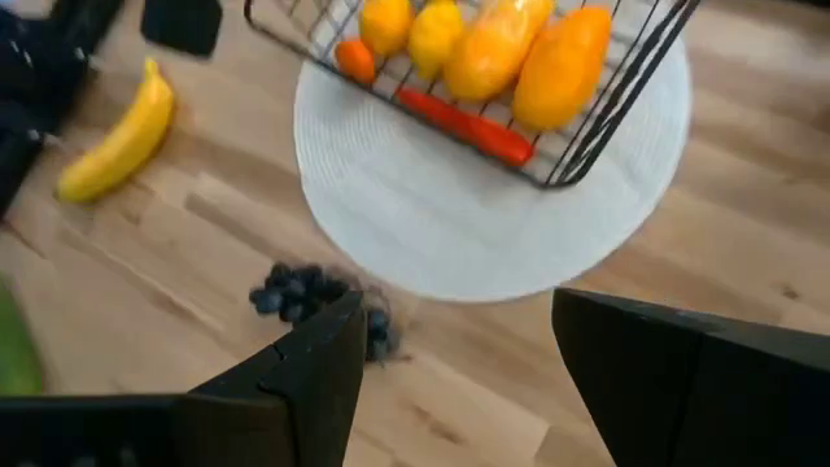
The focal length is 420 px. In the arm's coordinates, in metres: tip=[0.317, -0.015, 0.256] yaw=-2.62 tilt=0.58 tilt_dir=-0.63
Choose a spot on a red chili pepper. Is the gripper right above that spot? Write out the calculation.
Red chili pepper: at (497, 140)
Spot straight below the gripper: (516, 305)
Error right in the picture ≈ -0.010 m
Error up in the picture ≈ 0.139 m
Picture right, in the arm's axes = (cos(yaw), sin(yaw)) = (cos(-2.62), sin(-2.62)) = (-0.867, -0.498)
Picture up, in the arm's axes = (-sin(yaw), cos(yaw)) = (0.498, -0.867)
Move = error right × picture right + error up × picture up = -0.010 × (-0.867, -0.498) + 0.139 × (0.498, -0.867) = (0.078, -0.116) m
Goal = tip + move = (0.317, -0.015) + (0.078, -0.116) = (0.395, -0.131) m
Length of the move = √(0.078² + (-0.116)²) = 0.140 m
Lined up (within 0.02 m)? 0.140 ≥ 0.02, so no
